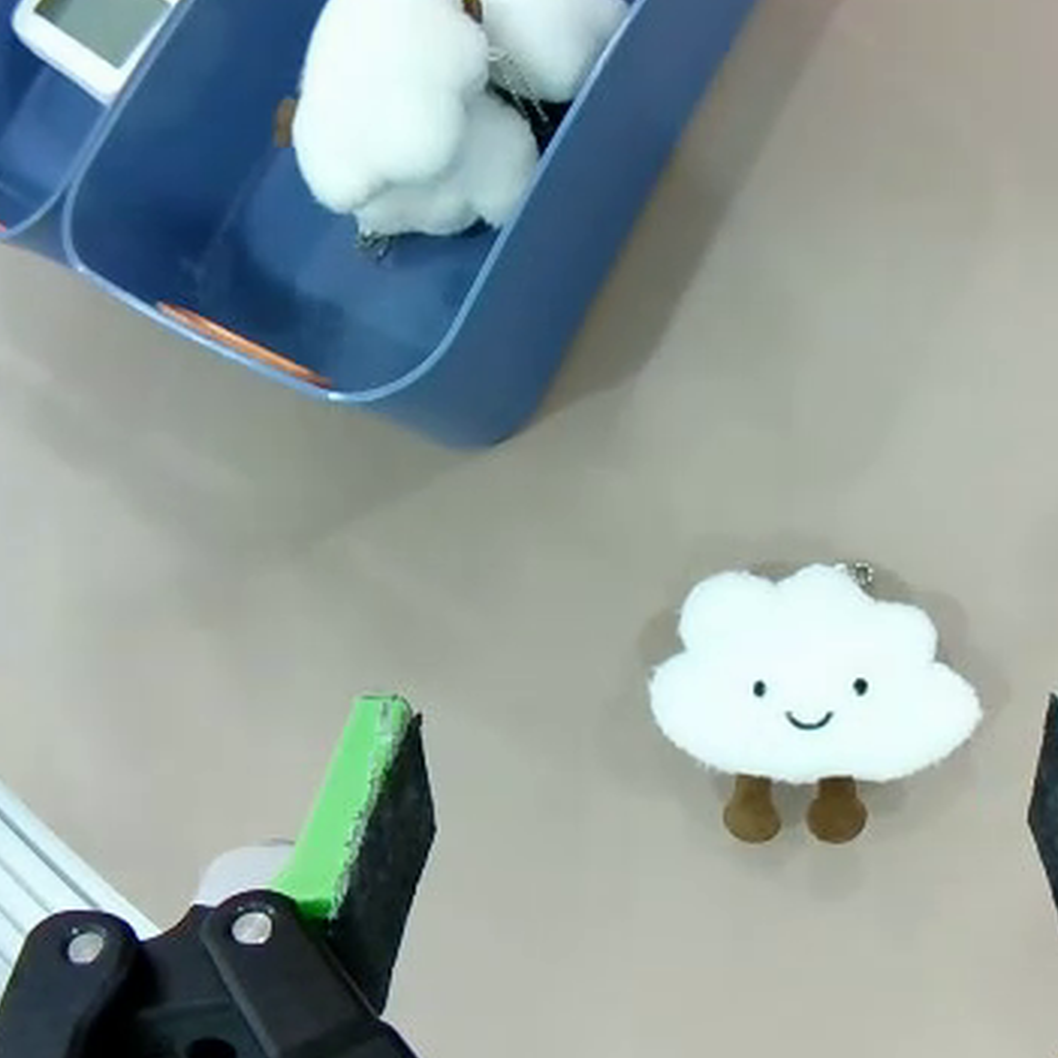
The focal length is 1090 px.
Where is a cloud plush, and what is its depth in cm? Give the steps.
Pixel: (815, 679)
Edges: (700, 763), (922, 612)
Apparent size = sqrt((922 - 700)**2 + (763 - 612)**2) = 268 px
Actual size ~ 8.6 cm
Depth = focal length * actual size / apparent size = 1090 * 8.6 / 268 = 35.0 cm
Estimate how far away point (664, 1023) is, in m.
0.355
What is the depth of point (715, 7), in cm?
40.4
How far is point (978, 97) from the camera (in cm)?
41.5
